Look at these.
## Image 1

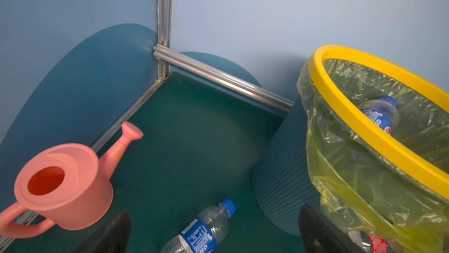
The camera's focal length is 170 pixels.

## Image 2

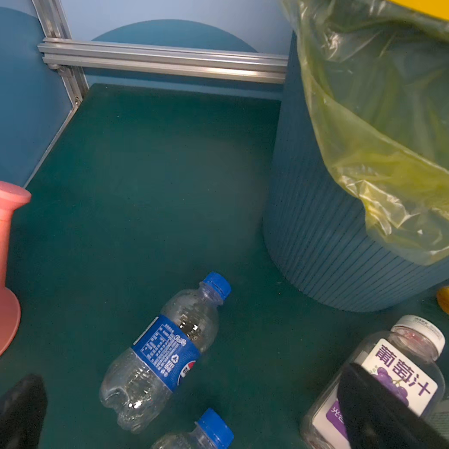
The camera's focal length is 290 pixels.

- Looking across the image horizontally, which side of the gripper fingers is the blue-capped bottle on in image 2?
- left
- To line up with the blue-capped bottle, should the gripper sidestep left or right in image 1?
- right
